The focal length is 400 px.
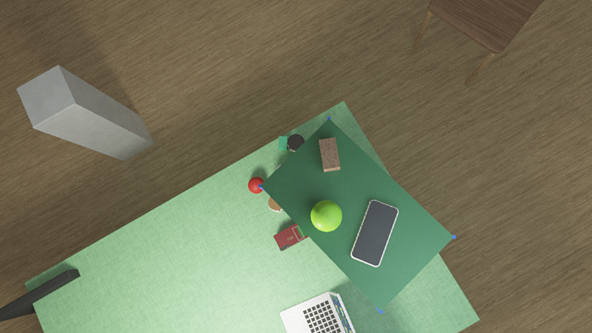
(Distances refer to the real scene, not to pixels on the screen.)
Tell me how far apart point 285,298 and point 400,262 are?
82.5 cm

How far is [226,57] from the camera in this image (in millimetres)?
2586

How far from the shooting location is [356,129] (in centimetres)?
171.4

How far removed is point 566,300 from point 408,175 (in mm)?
1062

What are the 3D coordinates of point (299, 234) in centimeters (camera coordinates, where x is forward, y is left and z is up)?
(158.6, -1.4, -27.1)

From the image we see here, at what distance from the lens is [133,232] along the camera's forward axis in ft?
5.665

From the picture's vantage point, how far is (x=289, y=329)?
1.589m

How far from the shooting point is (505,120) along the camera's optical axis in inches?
92.67

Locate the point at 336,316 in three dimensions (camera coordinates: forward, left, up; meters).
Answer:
(1.581, -0.161, -0.592)

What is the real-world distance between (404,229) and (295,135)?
78.5 cm

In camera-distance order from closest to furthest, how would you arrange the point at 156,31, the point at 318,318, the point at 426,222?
the point at 426,222, the point at 318,318, the point at 156,31

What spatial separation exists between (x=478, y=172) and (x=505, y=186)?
0.170 metres

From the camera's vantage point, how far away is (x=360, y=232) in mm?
925

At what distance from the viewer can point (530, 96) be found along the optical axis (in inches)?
93.12

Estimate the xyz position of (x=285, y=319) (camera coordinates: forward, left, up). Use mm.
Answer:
(1596, 41, -611)

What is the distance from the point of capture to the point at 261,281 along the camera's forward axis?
1.642m

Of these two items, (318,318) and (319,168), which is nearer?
(319,168)

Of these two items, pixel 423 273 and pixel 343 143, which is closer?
pixel 343 143

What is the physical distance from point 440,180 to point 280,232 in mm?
1179

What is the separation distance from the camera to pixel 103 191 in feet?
8.221

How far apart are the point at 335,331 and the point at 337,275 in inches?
8.40

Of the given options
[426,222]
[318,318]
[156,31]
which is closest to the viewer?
[426,222]
